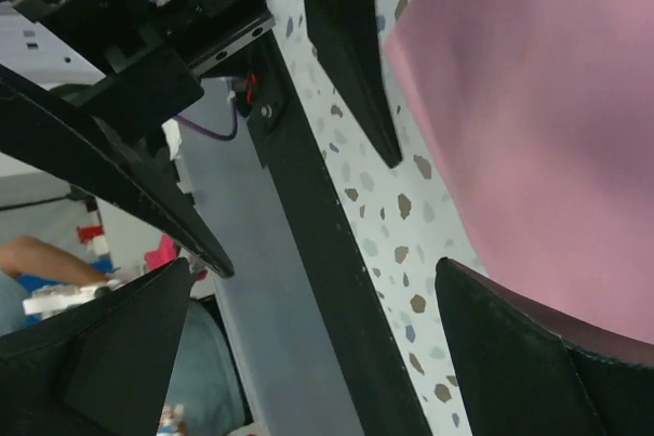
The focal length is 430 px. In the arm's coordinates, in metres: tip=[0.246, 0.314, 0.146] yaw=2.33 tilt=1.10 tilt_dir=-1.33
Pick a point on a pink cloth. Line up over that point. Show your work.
Pink cloth: at (520, 49)
Going straight down, the gripper lands at: (553, 193)
Error right in the image ≈ -0.033 m
Error up in the image ≈ 0.067 m
Image right, in the arm's axes = (cos(yaw), sin(yaw)) = (cos(2.33), sin(2.33)) = (-0.688, 0.725)
Image up, in the arm's axes = (-sin(yaw), cos(yaw)) = (-0.725, -0.688)
Move = error right × image right + error up × image up = -0.033 × (-0.688, 0.725) + 0.067 × (-0.725, -0.688) = (-0.026, -0.070) m
Target = tip + move = (0.246, 0.314) + (-0.026, -0.070) = (0.220, 0.244) m
Distance to move = √((-0.026)² + (-0.070)²) = 0.075 m
Lined up already (within 0.02 m)? 0.075 ≥ 0.02, so no
